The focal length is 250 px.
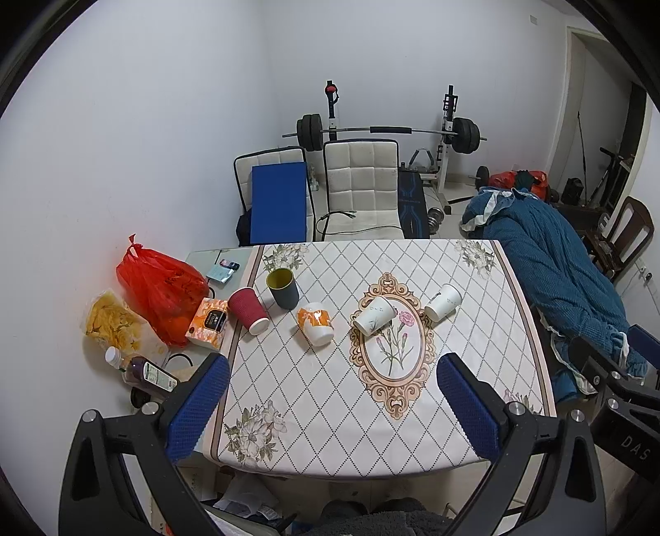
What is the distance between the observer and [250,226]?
50.10 inches

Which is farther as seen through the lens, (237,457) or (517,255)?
(517,255)

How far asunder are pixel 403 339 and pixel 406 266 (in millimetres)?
255

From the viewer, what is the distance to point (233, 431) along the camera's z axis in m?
0.496

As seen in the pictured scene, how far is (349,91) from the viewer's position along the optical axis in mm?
1777

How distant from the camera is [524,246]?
1287 mm

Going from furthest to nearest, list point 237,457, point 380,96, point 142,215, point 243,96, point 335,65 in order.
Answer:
point 380,96 > point 335,65 > point 243,96 > point 142,215 > point 237,457

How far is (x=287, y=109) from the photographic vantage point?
1.916m

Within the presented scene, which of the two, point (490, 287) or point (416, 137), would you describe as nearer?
point (490, 287)

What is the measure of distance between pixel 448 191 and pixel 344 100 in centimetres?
140.0

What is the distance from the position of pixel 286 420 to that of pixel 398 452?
264 mm

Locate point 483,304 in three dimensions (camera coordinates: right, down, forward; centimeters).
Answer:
(45.3, 7.5, 66.1)

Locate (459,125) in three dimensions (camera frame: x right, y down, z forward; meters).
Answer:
(1.079, -1.304, 1.652)

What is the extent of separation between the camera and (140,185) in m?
0.593

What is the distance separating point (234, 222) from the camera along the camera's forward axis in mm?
1318

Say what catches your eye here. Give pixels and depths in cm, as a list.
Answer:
- red plastic bag (159, 288): 58.6 cm
- dark green cup (282, 288): 63.2 cm
- orange box (208, 321): 64.0 cm
- orange-and-white cup (315, 323): 60.2 cm
- patterned cloth (330, 412): 52.1 cm
- red ribbed cup (249, 309): 63.9 cm

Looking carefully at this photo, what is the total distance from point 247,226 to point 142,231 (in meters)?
0.746

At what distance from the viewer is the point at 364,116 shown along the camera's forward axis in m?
1.961
